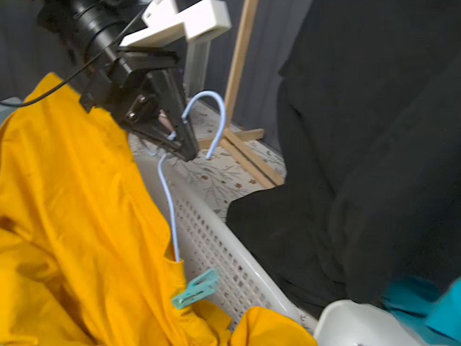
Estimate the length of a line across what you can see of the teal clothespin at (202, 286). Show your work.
True size ≈ 5.5 cm
Edge pixels: (173, 304), (219, 276)
Size in the image = √((219 - 173)² + (304 - 276)²) = 54 px
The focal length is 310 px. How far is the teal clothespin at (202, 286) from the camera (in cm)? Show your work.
Depth = focal length · true size / size in the image = 310 · 5.5 / 54 = 31.6 cm
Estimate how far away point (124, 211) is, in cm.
34.7
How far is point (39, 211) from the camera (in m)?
0.361
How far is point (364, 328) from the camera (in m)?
0.422
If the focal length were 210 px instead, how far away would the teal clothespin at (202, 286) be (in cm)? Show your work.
Depth = focal length · true size / size in the image = 210 · 5.5 / 54 = 21.4 cm
